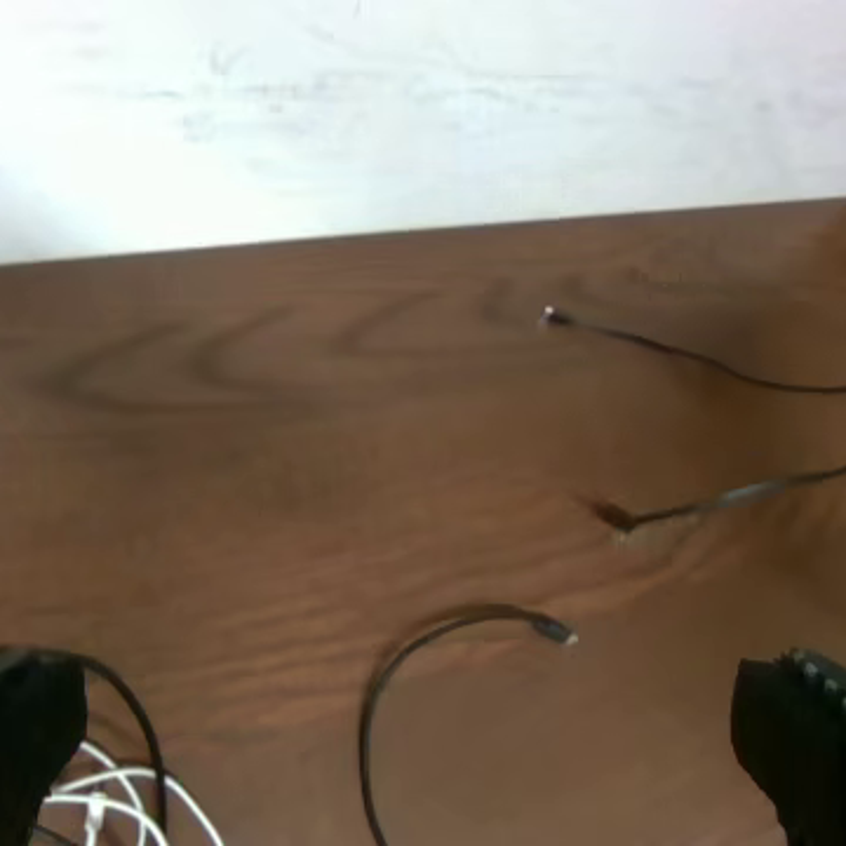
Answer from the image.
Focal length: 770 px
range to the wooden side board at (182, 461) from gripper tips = 428mm
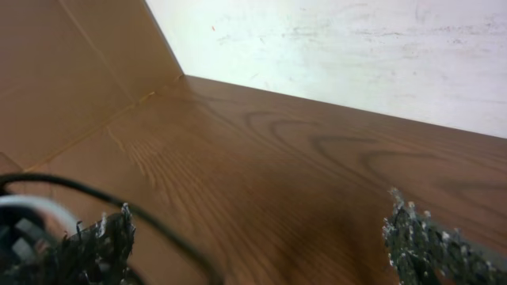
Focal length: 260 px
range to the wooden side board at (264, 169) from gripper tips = 342mm
